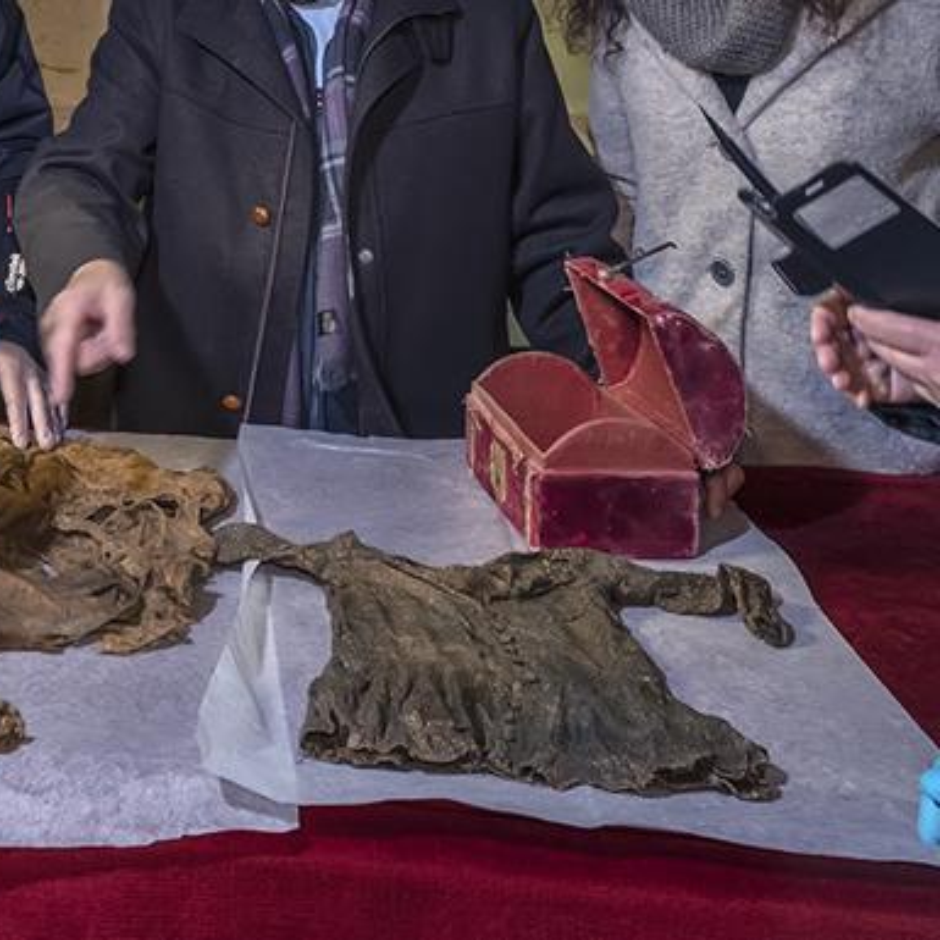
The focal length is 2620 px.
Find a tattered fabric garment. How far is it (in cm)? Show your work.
Location: (516, 667)
Opposite edges: (218, 560), (765, 750)
Apparent size = √((765 − 218)² + (750 − 560)²) = 579 px
True size ≈ 42.9 cm
Distance from the camera = focal length × true size / apparent size = 2620 × 42.9 / 579 = 194.1 cm
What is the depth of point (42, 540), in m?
2.18
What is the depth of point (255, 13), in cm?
256.6
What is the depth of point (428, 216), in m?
2.60
